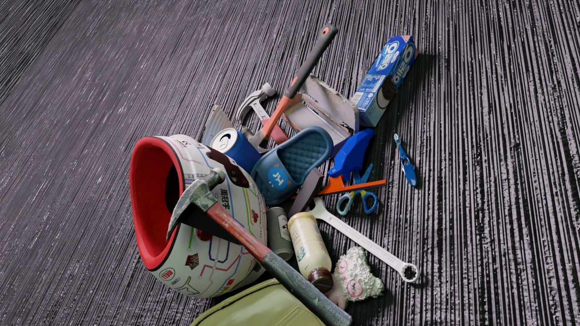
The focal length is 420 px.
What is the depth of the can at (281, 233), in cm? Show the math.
Opposite edges: (275, 206), (285, 260)
Real size ≈ 10.8 cm
Apparent size = √((285 - 275)² + (260 - 206)²) = 55 px
Distance from the camera = focal length · real size / apparent size = 420 · 10.8 / 55 = 82.5 cm
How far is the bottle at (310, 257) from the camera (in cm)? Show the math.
Opposite edges: (300, 212), (322, 293)
Real size ≈ 14.8 cm
Apparent size = √((322 - 300)² + (293 - 212)²) = 84 px
Distance from the camera = focal length · real size / apparent size = 420 · 14.8 / 84 = 74.0 cm
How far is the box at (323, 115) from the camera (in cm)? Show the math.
Opposite edges: (300, 88), (357, 132)
Real size ≈ 15.9 cm
Apparent size = √((357 - 300)² + (132 - 88)²) = 72 px
Distance from the camera = focal length · real size / apparent size = 420 · 15.9 / 72 = 92.8 cm
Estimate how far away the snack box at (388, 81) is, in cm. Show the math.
Opposite edges: (411, 35), (359, 122)
Real size ≈ 22.2 cm
Apparent size = √((411 - 359)² + (122 - 35)²) = 101 px
Distance from the camera = focal length · real size / apparent size = 420 · 22.2 / 101 = 92.3 cm
